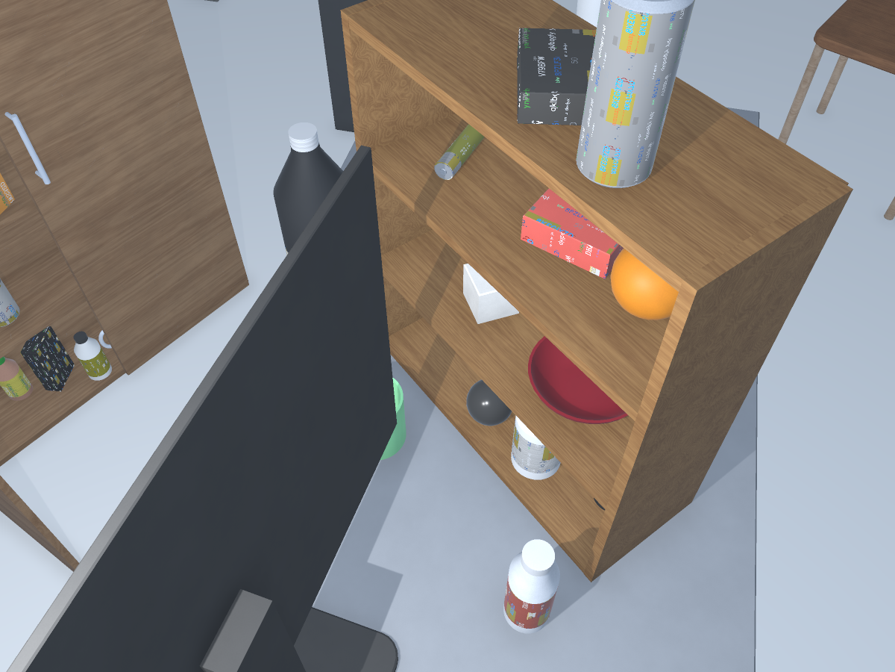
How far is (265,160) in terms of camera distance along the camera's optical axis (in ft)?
8.498

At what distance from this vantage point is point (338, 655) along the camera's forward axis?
786mm

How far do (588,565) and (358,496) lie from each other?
252mm

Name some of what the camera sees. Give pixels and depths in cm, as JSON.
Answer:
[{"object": "battery", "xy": [458, 153], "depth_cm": 77.3}, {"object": "box", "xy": [553, 75], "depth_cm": 58.1}]

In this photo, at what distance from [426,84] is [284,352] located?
0.255m

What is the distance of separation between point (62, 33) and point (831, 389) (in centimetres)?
190.7

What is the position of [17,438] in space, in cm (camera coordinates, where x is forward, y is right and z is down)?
(190.7, -103.8, 24.8)

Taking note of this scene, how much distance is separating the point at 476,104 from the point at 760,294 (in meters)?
0.253

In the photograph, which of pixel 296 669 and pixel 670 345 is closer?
pixel 670 345

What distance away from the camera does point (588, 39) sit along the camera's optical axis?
2.007 ft

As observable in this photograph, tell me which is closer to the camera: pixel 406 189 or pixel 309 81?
pixel 406 189

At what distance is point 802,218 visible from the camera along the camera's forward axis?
0.523 m

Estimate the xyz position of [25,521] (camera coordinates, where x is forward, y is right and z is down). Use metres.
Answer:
(1.530, -0.817, 0.359)

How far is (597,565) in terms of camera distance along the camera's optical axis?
80.9cm

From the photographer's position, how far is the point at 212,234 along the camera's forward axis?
201.9cm

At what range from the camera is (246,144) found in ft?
8.668

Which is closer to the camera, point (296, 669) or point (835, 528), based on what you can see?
point (296, 669)

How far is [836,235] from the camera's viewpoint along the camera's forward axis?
236.5 centimetres
